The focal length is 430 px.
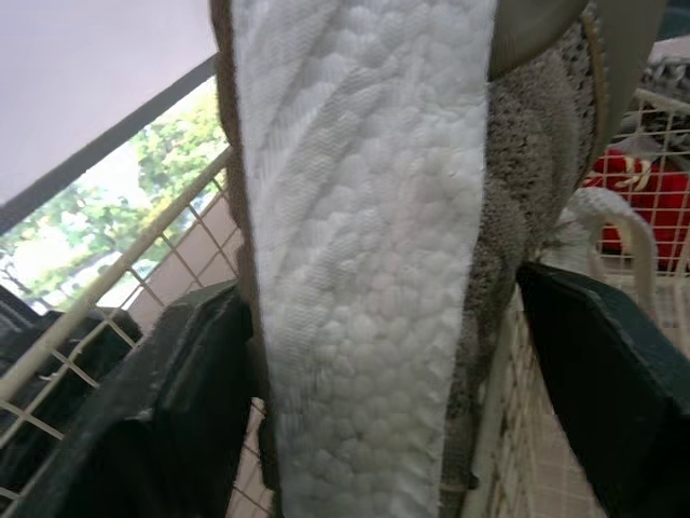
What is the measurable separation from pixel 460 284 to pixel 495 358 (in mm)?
31

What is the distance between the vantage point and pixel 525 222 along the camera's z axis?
0.082 meters

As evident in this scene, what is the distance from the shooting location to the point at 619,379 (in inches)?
2.58

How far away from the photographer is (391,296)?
66 millimetres

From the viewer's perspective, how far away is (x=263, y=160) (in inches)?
2.56

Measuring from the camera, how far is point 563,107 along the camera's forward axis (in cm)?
7.8

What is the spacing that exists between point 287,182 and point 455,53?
30 mm

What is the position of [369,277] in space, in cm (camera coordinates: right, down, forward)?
(0.3, 0.4, 6.6)

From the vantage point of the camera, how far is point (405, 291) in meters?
0.066

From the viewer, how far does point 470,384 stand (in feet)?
0.247

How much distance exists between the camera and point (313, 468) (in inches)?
2.82

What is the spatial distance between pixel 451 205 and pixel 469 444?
4.4cm

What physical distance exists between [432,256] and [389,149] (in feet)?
0.056

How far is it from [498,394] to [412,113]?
0.058 metres

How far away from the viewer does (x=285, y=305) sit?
0.067 meters

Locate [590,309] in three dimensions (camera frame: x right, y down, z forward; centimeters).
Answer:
(4.2, 1.0, 7.4)

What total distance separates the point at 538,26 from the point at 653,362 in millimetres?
53

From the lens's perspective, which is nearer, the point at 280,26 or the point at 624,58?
the point at 280,26

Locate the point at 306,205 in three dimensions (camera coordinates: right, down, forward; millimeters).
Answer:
(-6, -7, 65)
